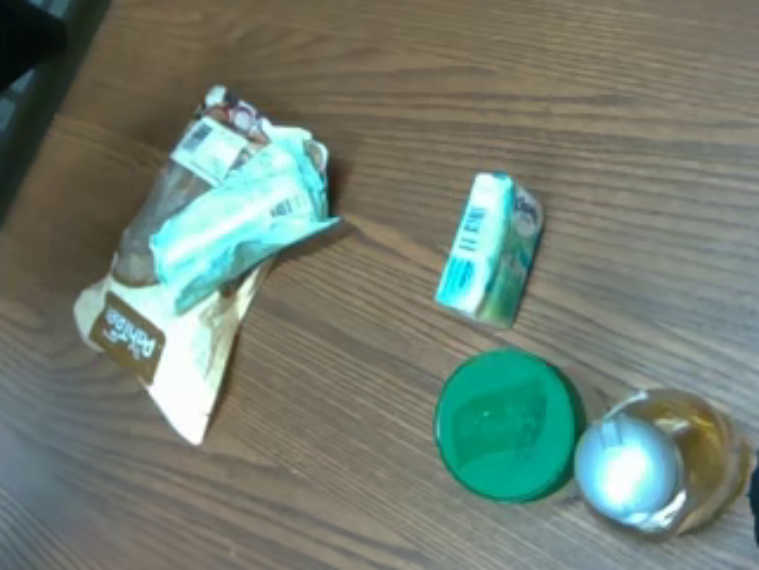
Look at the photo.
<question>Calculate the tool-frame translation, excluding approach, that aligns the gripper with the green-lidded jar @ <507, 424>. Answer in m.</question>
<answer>Right: 0.05 meters, down: 0.16 meters</answer>
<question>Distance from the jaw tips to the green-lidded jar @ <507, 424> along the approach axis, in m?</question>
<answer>0.19 meters</answer>
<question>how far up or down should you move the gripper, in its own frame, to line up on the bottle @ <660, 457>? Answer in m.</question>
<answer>Down: 0.10 meters</answer>
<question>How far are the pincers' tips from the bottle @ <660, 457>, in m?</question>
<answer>0.17 meters</answer>
